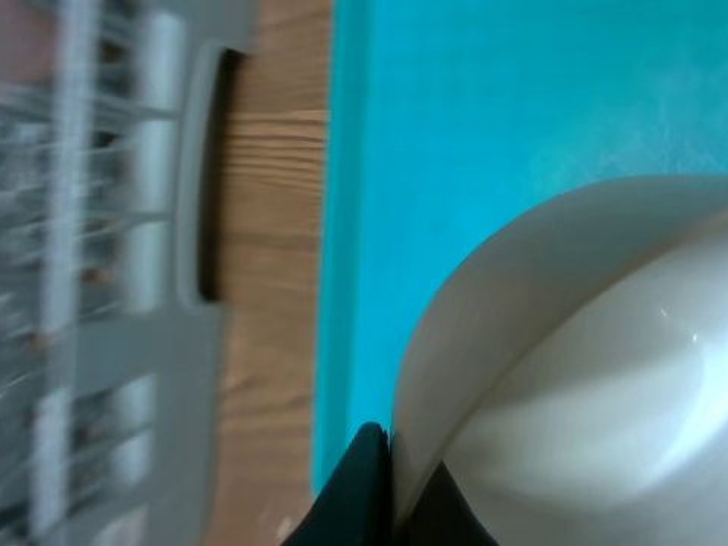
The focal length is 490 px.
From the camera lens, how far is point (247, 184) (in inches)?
12.32

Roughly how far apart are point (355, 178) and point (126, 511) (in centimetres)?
22.5

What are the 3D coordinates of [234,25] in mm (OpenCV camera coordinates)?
(-75, -144, 288)

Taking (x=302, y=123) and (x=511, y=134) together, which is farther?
(x=302, y=123)

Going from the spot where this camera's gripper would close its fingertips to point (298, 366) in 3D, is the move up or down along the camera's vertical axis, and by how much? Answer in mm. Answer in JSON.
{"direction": "down", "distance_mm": 23}

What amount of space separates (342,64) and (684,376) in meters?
0.225

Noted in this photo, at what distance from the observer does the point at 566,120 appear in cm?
23.6

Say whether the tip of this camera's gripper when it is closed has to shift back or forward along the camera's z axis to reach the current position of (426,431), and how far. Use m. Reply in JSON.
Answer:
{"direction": "back", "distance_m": 0.022}

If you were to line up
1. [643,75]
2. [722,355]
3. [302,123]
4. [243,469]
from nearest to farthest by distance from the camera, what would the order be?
[722,355]
[643,75]
[302,123]
[243,469]

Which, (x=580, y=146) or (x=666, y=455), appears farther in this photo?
(x=580, y=146)

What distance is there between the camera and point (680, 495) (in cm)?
11.8

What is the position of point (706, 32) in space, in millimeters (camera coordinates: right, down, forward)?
(154, -108, 211)

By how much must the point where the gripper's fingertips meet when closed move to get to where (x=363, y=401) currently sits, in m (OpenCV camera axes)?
(-0.005, 0.039, 0.190)

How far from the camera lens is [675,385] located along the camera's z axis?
11.7 centimetres

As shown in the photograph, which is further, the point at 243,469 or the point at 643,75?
the point at 243,469

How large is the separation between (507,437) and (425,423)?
0.183 ft

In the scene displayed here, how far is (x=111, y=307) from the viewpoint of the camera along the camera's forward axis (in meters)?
0.254

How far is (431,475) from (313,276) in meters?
0.232

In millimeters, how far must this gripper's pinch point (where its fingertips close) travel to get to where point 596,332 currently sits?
58

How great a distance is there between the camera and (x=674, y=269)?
0.109 metres

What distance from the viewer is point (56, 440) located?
0.769 ft

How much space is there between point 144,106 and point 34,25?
7.0cm

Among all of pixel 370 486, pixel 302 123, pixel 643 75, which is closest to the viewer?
pixel 370 486

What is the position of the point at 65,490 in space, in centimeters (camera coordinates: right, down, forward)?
(-14.3, 10.4, 24.2)

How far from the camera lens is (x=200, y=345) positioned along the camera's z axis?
31.2 cm

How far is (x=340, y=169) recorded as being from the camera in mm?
274

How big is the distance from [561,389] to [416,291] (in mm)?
154
